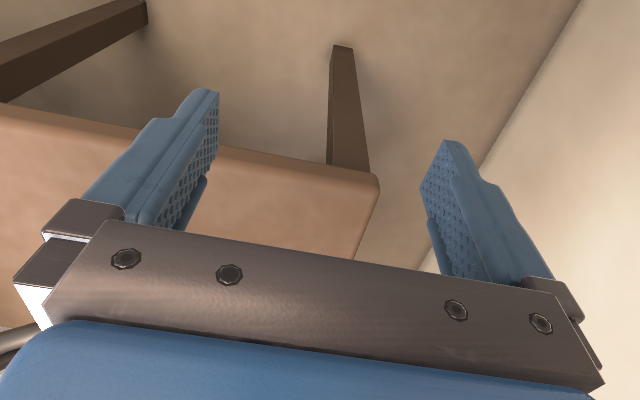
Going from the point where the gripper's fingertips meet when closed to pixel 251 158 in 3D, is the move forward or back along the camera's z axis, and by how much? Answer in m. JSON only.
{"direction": "forward", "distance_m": 0.227}

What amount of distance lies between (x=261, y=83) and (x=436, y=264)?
0.852m

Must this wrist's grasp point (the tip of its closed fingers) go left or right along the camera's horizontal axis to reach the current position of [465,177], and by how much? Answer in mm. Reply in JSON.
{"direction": "right", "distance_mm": 50}

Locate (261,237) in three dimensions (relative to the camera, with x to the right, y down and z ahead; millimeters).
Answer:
(-74, 47, 434)

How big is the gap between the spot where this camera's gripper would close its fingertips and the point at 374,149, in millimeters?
908

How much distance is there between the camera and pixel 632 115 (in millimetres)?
606

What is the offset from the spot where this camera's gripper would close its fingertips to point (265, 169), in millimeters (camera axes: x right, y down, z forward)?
(-63, -8, 221)

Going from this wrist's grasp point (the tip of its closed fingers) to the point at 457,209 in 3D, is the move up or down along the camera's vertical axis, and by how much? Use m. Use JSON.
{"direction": "down", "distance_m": 0.028}

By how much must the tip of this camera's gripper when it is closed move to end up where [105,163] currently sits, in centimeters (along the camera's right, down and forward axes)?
(-23.5, -1.5, 21.8)

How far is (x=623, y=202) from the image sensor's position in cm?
59.4

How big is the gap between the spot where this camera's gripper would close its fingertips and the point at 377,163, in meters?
0.936

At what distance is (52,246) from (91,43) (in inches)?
28.85

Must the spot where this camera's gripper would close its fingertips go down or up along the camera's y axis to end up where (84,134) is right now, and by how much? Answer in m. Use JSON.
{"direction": "up", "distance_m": 0.043}

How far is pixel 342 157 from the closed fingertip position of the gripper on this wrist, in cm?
29.9

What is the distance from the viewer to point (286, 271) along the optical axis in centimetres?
6.4

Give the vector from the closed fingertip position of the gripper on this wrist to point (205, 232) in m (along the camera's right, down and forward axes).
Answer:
(-0.148, 0.066, 0.280)

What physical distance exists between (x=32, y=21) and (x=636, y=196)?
1.335 metres

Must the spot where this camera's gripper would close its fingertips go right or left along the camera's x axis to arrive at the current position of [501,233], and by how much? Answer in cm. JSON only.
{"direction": "right", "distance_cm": 5.1}

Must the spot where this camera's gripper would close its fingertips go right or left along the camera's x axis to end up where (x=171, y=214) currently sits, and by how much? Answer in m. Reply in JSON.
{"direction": "left", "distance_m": 0.049}

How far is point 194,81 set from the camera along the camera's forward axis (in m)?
0.921
